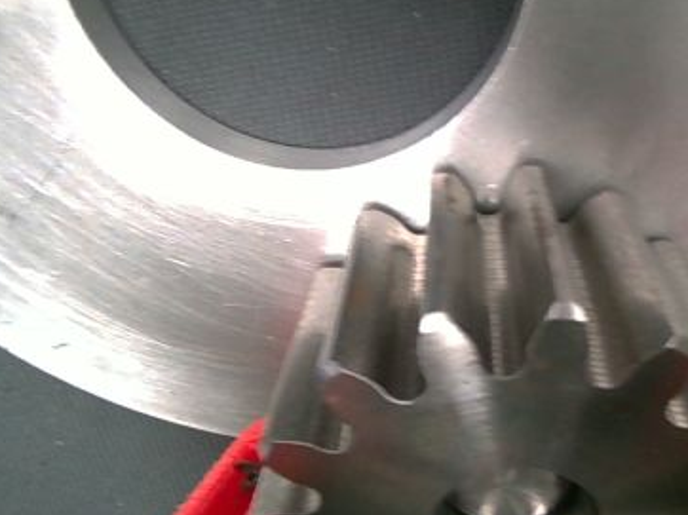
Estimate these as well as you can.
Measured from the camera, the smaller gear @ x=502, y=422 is 6 centimetres away.
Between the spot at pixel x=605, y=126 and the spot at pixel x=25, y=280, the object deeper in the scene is the spot at pixel x=25, y=280.
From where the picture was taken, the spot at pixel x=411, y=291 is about 8 centimetres away.
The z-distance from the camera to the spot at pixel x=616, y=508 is 7 centimetres.
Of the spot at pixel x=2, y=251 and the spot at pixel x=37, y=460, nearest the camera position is the spot at pixel x=2, y=251.
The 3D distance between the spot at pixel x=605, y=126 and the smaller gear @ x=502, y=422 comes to 4 centimetres.
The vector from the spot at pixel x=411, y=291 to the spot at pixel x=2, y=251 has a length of 5 centimetres.
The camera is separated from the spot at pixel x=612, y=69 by 8 centimetres.
